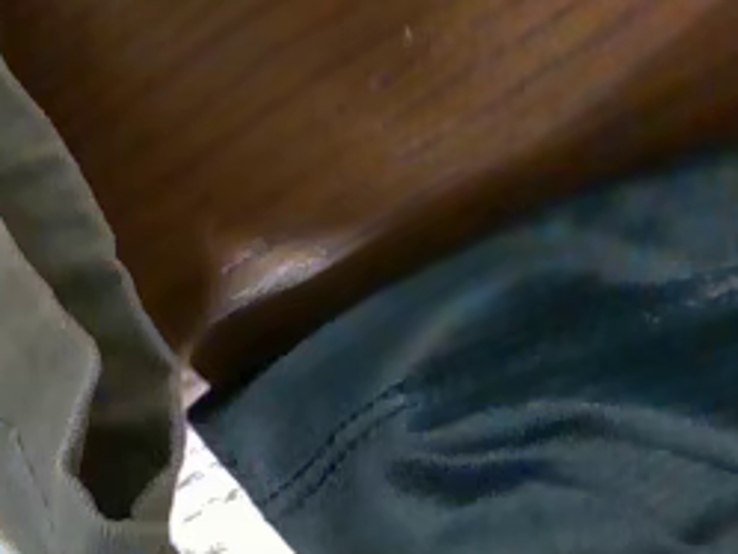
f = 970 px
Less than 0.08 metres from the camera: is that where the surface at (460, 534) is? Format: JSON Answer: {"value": false}
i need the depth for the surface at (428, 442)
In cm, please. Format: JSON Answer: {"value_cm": 14.3}
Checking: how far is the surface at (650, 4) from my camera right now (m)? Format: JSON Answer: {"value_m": 0.128}
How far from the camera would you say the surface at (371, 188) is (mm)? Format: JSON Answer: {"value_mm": 134}
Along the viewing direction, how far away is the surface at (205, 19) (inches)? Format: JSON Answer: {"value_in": 5.1}
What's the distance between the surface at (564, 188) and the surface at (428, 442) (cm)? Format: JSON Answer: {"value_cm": 4.0}
